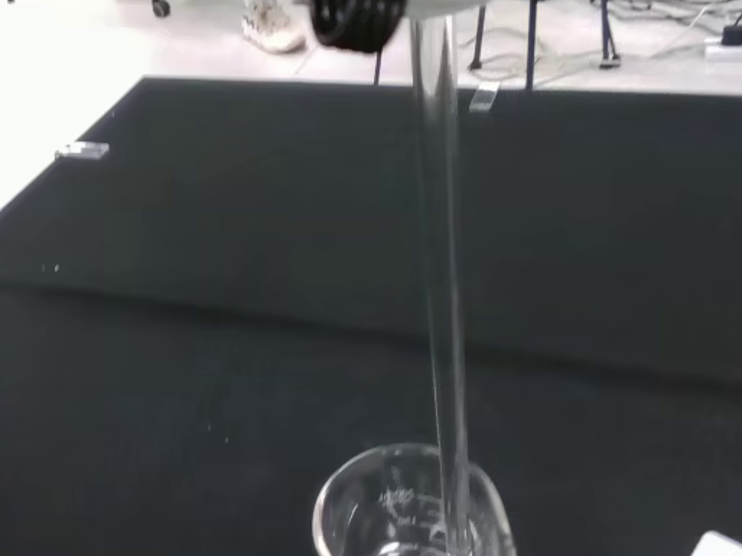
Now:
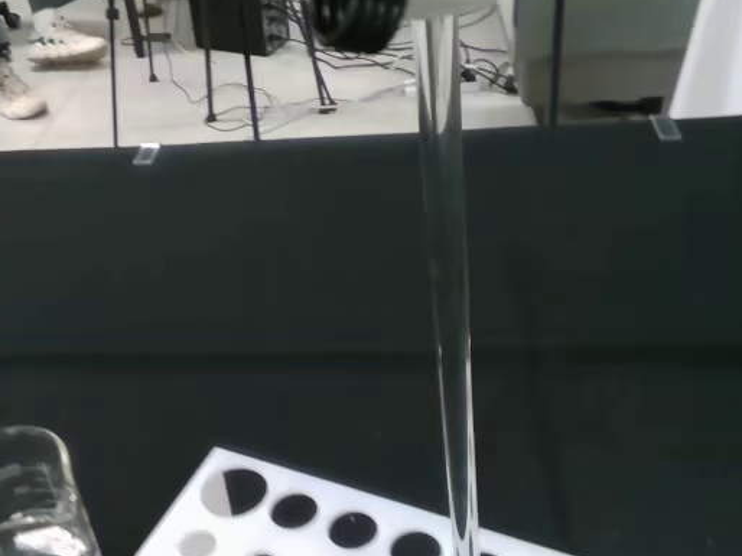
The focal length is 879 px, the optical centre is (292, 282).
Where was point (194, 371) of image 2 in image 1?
[579, 381]
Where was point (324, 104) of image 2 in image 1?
[606, 59]
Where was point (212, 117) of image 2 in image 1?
[478, 64]
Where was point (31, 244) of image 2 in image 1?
[358, 193]
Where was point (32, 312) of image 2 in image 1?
[367, 275]
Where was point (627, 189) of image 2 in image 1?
out of view
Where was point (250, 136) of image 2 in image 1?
[518, 88]
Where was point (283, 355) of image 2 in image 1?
[703, 379]
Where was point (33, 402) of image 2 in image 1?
[377, 387]
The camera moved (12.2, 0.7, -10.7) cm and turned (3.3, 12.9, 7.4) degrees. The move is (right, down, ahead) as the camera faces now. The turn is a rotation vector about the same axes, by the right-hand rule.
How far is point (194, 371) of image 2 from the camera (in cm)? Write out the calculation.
Same point in image 1: (579, 381)
Lens distortion: small
Corrected for the turn = (579, 381) rotated by (-3.3, -12.9, -7.4) degrees = (386, 403)
Parallax in x = 386 − 194 = 192 px
Pixels from centre = 386 − 292 = 94 px
Depth = (focal length × move right − pixels from centre × move ahead) / parallax = (879 × 12.2 − 94 × (-10.7)) / 192 = (10723.8 − (-1005.8)) / 192 = 11729.6 / 192 = 61.1 cm
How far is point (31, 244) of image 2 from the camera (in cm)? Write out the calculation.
Same point in image 1: (358, 193)
Lens distortion: small
Corrected for the turn = (358, 193) rotated by (-3.3, -12.9, -7.4) degrees = (151, 248)
Parallax in x = 151 − 31 = 120 px
Pixels from centre = 151 − 292 = -141 px
Depth = (focal length × move right − pixels from centre × move ahead) / parallax = (879 × 12.2 − (-141) × (-10.7)) / 120 = (10723.8 − 1508.7) / 120 = 9215.1 / 120 = 76.8 cm
